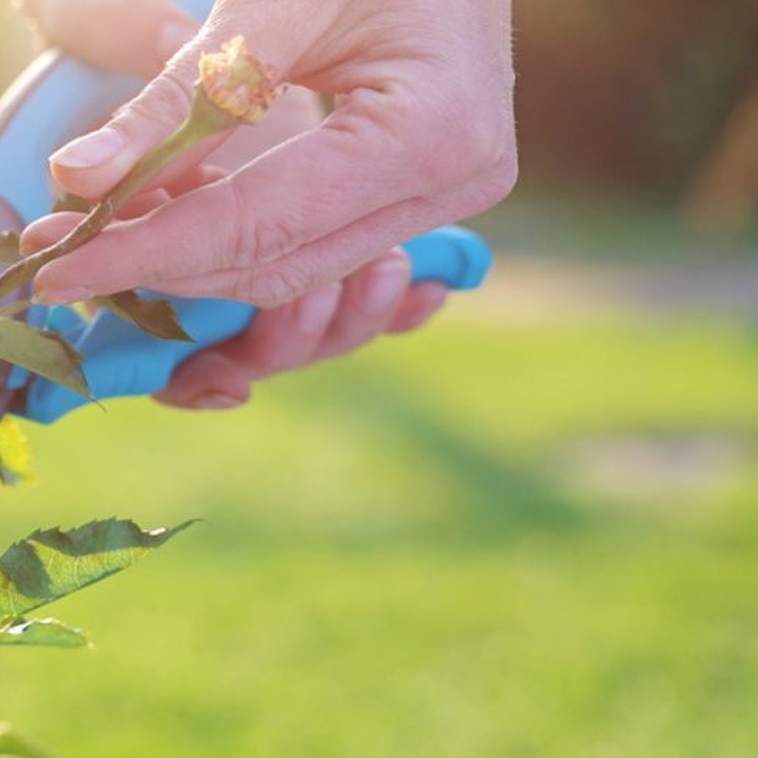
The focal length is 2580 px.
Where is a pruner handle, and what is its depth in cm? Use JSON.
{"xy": [213, 326], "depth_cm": 65.3}
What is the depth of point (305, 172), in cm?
53.3
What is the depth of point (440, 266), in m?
0.715
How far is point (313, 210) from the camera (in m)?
0.537
